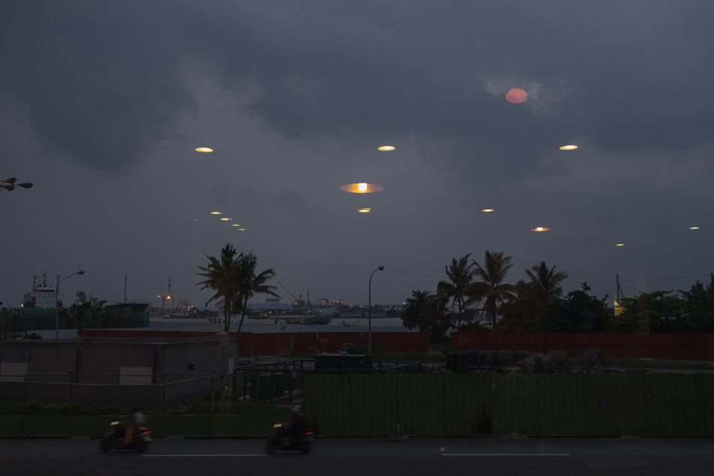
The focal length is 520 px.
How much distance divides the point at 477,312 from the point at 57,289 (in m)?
44.7

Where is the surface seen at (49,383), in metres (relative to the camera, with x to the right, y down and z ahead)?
(-13.91, 6.57, 23.78)

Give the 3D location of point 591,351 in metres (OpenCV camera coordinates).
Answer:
(17.08, 8.26, 38.19)

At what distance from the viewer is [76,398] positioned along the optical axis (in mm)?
23047

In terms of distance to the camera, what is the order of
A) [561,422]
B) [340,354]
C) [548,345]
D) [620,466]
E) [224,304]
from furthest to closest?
[224,304] → [548,345] → [340,354] → [561,422] → [620,466]

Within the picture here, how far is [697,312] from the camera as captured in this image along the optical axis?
47375 mm

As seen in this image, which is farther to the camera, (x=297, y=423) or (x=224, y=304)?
(x=224, y=304)

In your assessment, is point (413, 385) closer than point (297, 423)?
No

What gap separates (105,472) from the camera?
12.4 m

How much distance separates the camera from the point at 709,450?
1487 cm

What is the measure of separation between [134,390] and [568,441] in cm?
1723

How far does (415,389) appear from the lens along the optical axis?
57.1 feet

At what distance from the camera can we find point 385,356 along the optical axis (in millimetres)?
47469

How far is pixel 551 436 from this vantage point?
17047 mm

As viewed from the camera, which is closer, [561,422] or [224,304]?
[561,422]

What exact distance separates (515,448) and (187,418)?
10617 mm

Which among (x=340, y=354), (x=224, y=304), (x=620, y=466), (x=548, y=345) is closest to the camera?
(x=620, y=466)

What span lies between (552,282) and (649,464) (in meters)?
46.9

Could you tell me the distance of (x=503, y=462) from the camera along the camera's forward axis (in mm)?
13352

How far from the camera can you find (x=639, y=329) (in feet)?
156

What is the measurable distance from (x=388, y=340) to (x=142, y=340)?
24855 mm

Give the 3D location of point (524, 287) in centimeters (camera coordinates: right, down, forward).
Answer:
(1787, 530, 5609)

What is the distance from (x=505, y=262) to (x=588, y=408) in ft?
130
